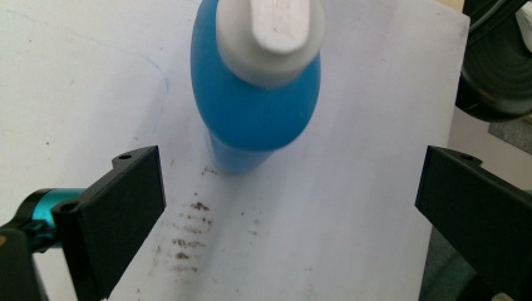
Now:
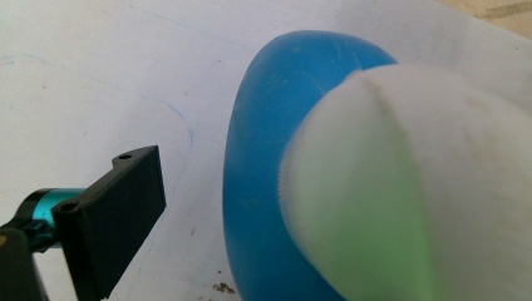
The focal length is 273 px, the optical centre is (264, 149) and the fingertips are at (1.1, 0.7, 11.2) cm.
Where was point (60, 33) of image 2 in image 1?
out of view
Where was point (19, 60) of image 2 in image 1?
[3, 16]
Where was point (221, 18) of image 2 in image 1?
out of view
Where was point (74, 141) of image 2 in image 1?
[63, 87]
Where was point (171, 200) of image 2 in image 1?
[152, 137]
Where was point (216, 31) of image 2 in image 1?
out of view
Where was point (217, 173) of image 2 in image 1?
[190, 115]
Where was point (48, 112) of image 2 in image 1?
[36, 63]
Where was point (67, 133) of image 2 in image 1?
[55, 81]
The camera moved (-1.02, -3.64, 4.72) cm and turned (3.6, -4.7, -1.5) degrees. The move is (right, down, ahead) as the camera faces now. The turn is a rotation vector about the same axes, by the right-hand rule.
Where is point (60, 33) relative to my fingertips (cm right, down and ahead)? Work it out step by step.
Match in image 1: out of view, so can't triangulate
Depth by eye ≈ 22.4 cm
Right of the camera ≈ -17.0 cm
Down from the camera ≈ -9.7 cm
Offset = (right, down, depth) − fingertips = (-17.0, -9.7, 22.4) − (1.1, 0.7, 11.2) = (-18.1, -10.4, 11.2) cm
Between the fingers? no
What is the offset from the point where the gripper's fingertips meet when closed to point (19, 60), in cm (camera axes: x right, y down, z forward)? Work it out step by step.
Match in image 1: (3, 16)
Lens distortion: small
With the camera's turn undone = (3, 16) rotated by (-3.6, 4.7, 1.5) degrees = (52, 39)
Parallax in x = 52 − 19 = 33 px
Pixels from centre = 52 − 264 = -212 px
Depth = (focal length × move right − pixels from centre × move ahead) ÷ parallax = (273 × (-1.02) − (-212) × 4.72) ÷ 33 = (-278.46 − (-1000.64)) ÷ 33 = 722.18 ÷ 33 = 21.9 cm
Right of the camera ≈ -19.9 cm
Down from the camera ≈ -7.2 cm
Offset = (right, down, depth) − fingertips = (-19.9, -7.2, 21.9) − (1.1, 0.7, 11.2) = (-21.0, -7.9, 10.7) cm
Between the fingers? no
